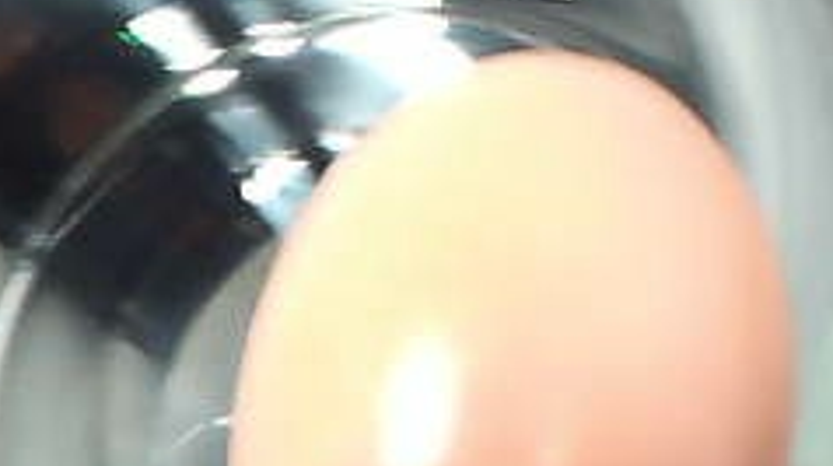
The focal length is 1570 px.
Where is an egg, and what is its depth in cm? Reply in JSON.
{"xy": [516, 408], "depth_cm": 10.2}
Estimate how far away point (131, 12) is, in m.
0.382
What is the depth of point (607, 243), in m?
0.110
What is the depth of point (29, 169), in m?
0.387
